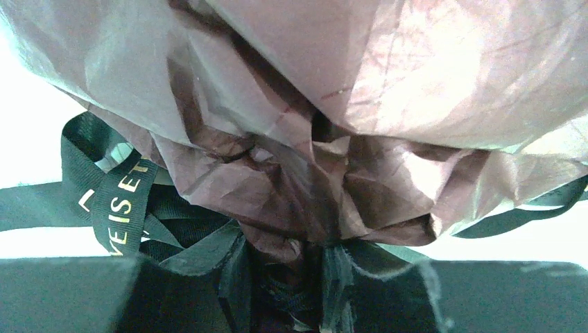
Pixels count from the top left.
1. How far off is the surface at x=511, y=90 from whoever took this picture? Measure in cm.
7.1 centimeters
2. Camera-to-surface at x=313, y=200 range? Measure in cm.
8.4 centimeters
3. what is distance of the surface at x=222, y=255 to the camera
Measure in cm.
7.7 centimeters
